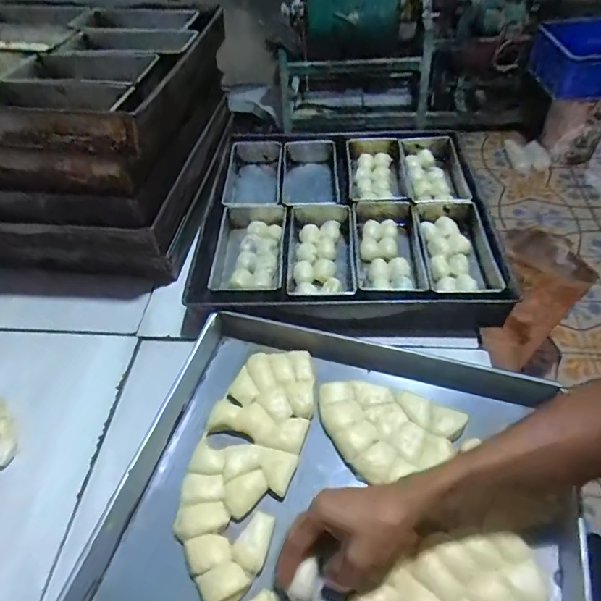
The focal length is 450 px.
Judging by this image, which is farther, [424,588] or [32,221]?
[32,221]

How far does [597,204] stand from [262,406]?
2308mm

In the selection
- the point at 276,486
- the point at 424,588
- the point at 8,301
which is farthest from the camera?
the point at 8,301

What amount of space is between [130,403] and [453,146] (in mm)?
730

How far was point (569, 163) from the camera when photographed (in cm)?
244.8

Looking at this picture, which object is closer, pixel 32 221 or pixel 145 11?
pixel 32 221

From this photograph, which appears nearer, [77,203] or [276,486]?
[276,486]

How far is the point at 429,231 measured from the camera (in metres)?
0.732

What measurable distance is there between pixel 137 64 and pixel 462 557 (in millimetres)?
774

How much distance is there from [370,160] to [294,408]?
0.550 m

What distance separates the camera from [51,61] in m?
0.674

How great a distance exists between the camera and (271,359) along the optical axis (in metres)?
0.598

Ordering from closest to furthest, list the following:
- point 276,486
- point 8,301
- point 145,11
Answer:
1. point 276,486
2. point 8,301
3. point 145,11

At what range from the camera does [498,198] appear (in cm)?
233.9

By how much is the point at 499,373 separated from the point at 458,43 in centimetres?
247.6

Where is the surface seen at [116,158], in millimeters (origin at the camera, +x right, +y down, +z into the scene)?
(-228, -176, 556)

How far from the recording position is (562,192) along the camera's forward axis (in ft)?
7.335

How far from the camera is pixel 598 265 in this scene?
1.916 m

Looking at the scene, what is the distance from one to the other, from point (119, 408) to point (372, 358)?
0.340 metres

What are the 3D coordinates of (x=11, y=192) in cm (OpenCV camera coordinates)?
(-40.6, -15.1, 62.9)

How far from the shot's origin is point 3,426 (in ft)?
1.840

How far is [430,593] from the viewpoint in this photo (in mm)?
421

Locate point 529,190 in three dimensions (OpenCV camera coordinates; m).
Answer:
(1.197, -0.573, 2.336)
